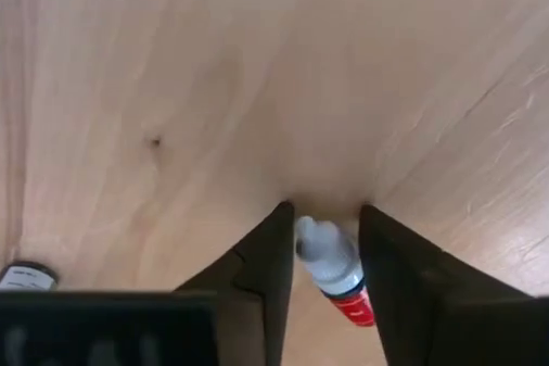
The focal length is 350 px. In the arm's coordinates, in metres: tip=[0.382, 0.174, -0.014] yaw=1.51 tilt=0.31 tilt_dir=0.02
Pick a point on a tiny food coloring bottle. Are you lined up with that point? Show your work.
Tiny food coloring bottle: pixel (330, 267)
Going straight down, the gripper lands at: (330, 231)
Gap right in the image: about -0.002 m
Gap up in the image: about 0.001 m
Image right, in the arm's axes = (cos(yaw), sin(yaw)) = (cos(1.51), sin(1.51)) = (0.061, 0.998)
Image up, in the arm's axes = (-sin(yaw), cos(yaw)) = (-0.998, 0.061)
Move = gap right * image right + gap up * image up = -0.002 * (0.061, 0.998) + 0.001 * (-0.998, 0.061) = (-0.001, -0.002) m
New position = tip + move = (0.382, 0.174) + (-0.001, -0.002) = (0.381, 0.172) m
Length of the move = sqrt((-0.001)^2 + (-0.002)^2) = 0.002 m
Lined up (within 0.02 m)? 0.002 < 0.02, so yes
